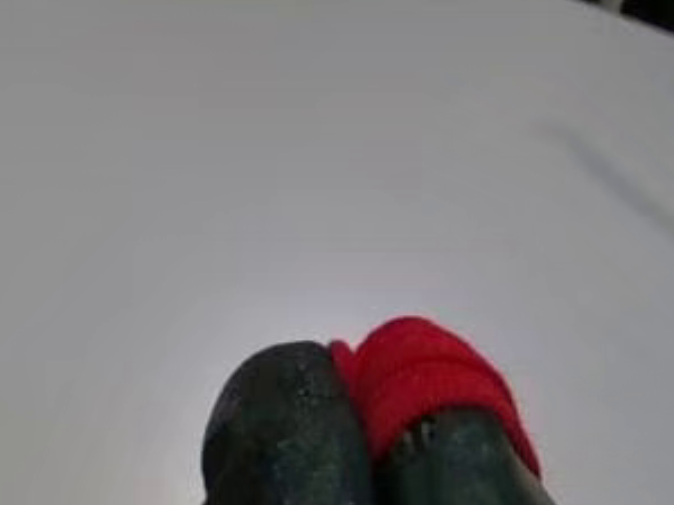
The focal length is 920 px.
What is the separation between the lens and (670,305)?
317 millimetres

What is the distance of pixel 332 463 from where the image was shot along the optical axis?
0.227ft

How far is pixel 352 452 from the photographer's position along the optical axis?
0.072 m

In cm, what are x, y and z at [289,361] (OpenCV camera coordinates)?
(-0.5, 1.0, 8.5)

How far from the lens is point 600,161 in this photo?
0.402 meters

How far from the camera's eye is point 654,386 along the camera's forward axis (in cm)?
28.1

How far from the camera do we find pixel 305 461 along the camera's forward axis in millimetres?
69

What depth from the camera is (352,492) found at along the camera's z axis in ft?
0.222

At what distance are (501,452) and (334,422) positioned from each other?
13 millimetres

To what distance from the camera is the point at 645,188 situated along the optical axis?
1.261ft

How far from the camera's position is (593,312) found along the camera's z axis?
31.0 centimetres

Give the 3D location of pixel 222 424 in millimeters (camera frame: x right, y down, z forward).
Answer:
(-10, 15, 81)

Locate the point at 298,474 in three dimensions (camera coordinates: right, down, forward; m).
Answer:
(-0.003, 0.017, 0.067)
